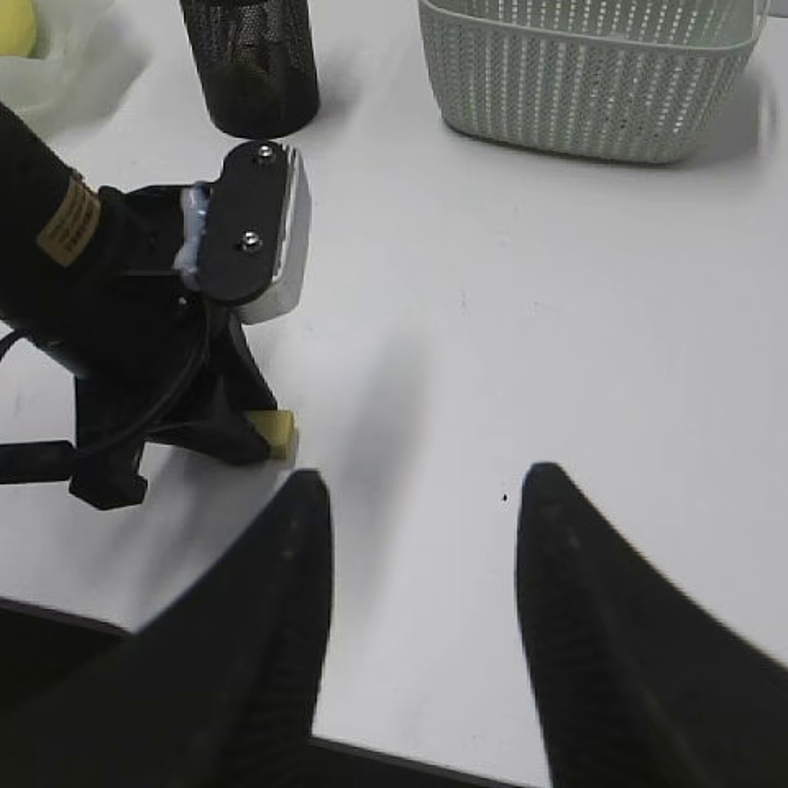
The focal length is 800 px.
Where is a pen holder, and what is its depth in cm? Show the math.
Pixel: (250, 63)
Endpoints: (198, 73), (313, 58)
Apparent span = sqrt((313 - 198)^2 + (73 - 58)^2) = 116 px
True span: about 7.2 cm
Distance = focal length * true span / apparent span = 800 * 7.2 / 116 = 49.7 cm
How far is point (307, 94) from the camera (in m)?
0.527
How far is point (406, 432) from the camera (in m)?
0.389
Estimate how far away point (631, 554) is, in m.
0.093
